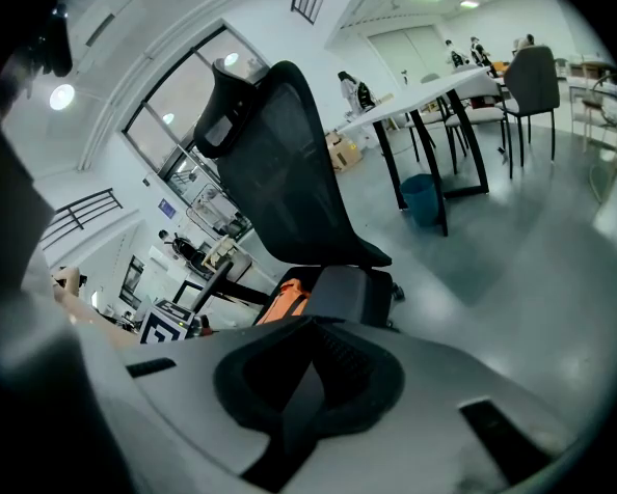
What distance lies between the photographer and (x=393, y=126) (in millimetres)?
2427

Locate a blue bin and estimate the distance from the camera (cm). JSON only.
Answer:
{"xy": [421, 199], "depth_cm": 74.5}

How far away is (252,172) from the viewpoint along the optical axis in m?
0.447

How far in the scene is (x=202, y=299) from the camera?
507mm

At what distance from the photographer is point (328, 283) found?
0.653 ft

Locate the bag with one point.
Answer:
(284, 300)

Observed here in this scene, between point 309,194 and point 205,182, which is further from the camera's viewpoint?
point 205,182

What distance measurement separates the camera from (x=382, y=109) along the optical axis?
21.00 inches

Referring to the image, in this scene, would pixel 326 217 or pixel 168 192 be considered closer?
pixel 326 217

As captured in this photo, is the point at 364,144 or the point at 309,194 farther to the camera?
the point at 364,144

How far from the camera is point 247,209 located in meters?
0.583

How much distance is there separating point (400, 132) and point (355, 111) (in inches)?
37.40

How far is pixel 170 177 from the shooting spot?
2.880 m

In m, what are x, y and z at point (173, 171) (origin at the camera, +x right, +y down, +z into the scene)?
(-3.214, -1.740, 2.823)

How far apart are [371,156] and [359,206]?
4.810 ft

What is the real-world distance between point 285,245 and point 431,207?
2.842ft

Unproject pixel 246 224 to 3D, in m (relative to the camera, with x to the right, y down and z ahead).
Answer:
(-1.543, -0.547, 3.741)

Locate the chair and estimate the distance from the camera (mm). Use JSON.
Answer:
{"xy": [280, 172], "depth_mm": 387}

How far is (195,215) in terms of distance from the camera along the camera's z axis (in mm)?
3215

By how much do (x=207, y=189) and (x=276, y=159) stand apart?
134.40 inches
